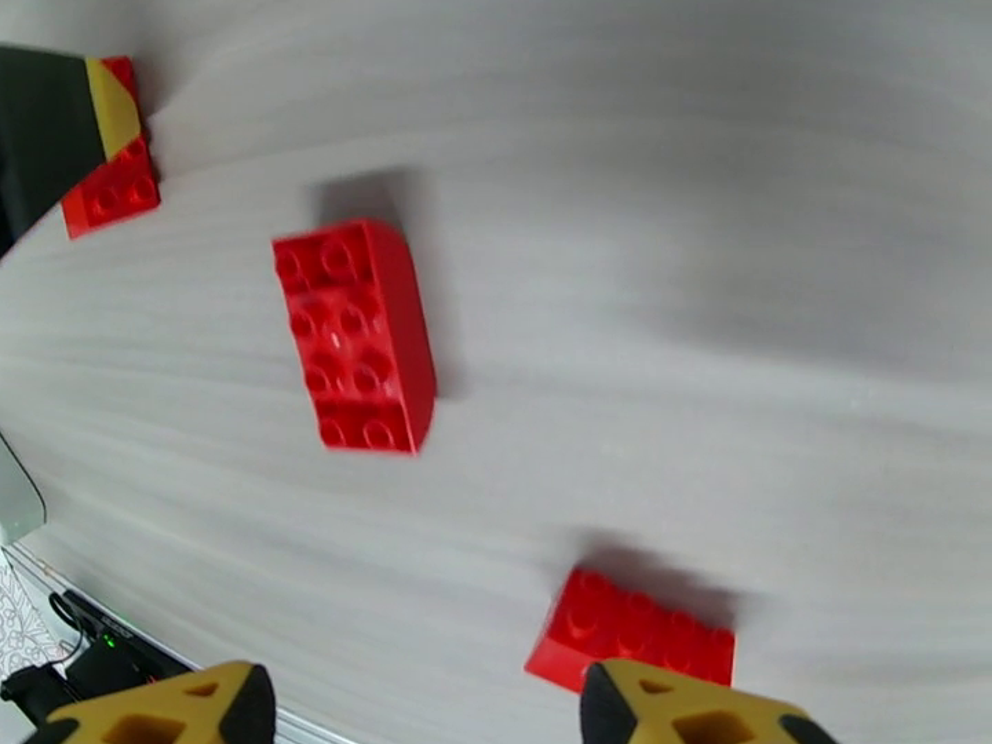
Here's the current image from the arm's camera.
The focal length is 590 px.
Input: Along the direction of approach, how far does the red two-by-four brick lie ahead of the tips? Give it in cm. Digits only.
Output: 7.9
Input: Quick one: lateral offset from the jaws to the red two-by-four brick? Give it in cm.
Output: left 2.2
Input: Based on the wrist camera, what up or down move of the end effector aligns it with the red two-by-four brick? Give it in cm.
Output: up 3.4
